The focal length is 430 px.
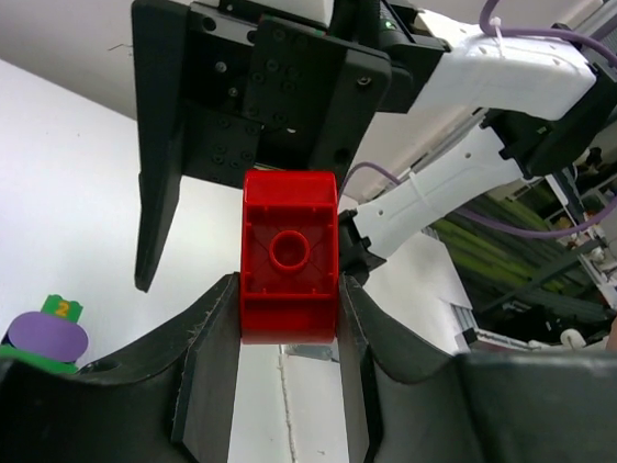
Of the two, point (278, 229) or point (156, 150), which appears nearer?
point (278, 229)

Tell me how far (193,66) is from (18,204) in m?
0.36

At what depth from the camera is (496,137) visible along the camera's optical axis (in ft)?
1.50

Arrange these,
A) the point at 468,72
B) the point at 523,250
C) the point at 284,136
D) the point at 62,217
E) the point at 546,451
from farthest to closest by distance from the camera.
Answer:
the point at 523,250, the point at 62,217, the point at 468,72, the point at 284,136, the point at 546,451

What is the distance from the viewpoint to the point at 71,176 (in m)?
0.52

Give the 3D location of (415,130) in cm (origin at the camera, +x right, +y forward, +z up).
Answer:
(20.9, 83.8, 19.8)

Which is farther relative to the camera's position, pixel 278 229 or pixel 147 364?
pixel 278 229

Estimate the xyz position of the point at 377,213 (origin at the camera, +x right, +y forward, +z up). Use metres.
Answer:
(0.084, 0.528, 0.022)

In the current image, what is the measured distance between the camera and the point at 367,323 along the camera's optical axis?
0.318ft

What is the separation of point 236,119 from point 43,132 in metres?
0.43

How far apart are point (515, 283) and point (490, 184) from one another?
378.7cm

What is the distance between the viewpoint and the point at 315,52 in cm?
18.2

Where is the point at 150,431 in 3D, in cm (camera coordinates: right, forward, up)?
(-2.2, 6.0, -2.8)

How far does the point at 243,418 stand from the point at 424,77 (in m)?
0.39

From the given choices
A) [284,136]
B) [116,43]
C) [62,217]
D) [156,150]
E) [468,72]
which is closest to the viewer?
[156,150]

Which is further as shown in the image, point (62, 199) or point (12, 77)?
point (12, 77)

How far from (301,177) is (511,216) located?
200.78 inches

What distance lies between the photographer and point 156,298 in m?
0.49

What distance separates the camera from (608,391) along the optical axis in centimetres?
3.2

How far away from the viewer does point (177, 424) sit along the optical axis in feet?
0.24

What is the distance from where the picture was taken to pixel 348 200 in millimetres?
927

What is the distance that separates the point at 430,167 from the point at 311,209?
39.1cm

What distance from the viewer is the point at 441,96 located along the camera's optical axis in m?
0.34
